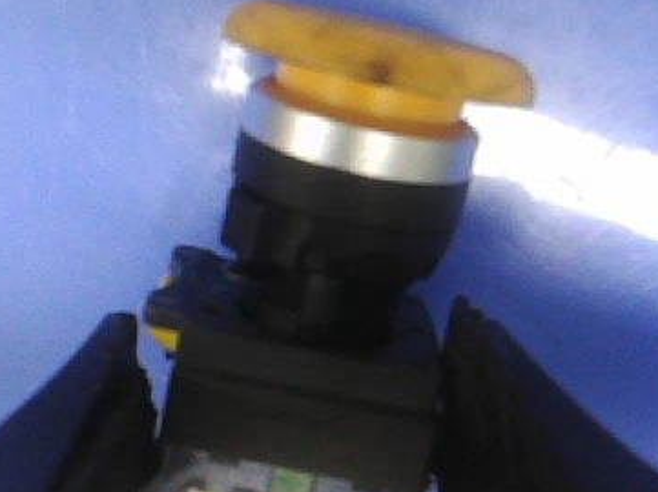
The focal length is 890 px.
How far from the camera would you say the point at (x=445, y=188) is in centimetres?
~11.1 centimeters
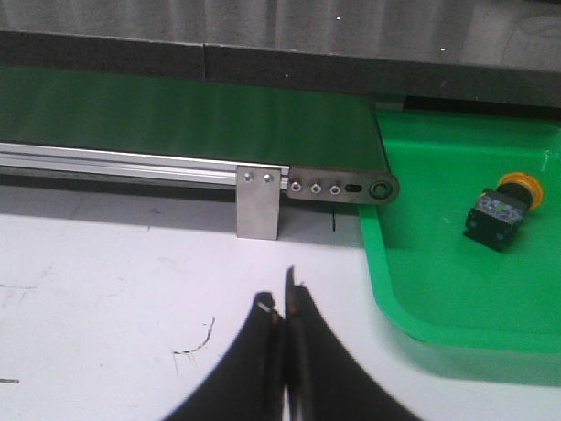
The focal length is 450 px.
How far from the camera would you say the point at (x=518, y=279) is in centimetres?
~34.7 centimeters
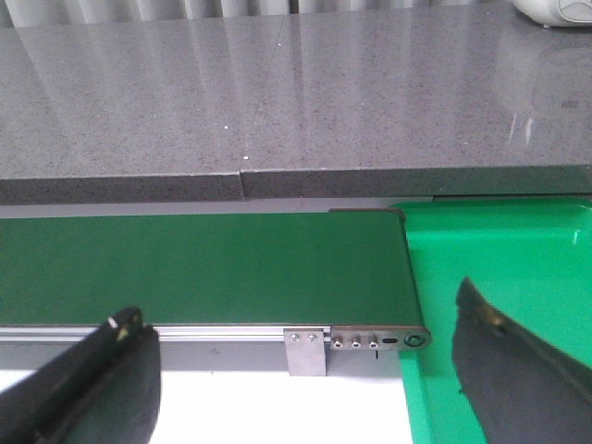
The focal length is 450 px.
How far from the camera would you say the point at (x=556, y=334) is in centimetres?
~43.4 centimeters
